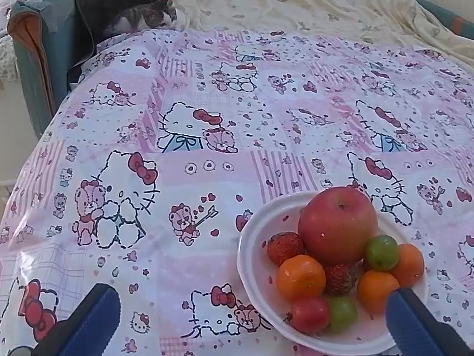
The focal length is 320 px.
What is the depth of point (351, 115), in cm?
51.4
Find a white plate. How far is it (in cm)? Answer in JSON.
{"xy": [367, 337], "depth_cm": 24.9}
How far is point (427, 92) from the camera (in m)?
0.654
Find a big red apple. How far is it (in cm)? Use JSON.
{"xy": [336, 226], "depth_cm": 28.1}
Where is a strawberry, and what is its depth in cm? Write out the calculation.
Pixel: (285, 244)
Edge pixels: (267, 255), (300, 238)
Apparent size = sqrt((300 - 267)^2 + (255 - 238)^2) = 37 px
Real size: about 3.5 cm
Depth = focal length * real size / apparent size = 320 * 3.5 / 37 = 30.3 cm
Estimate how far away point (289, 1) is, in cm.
120.3
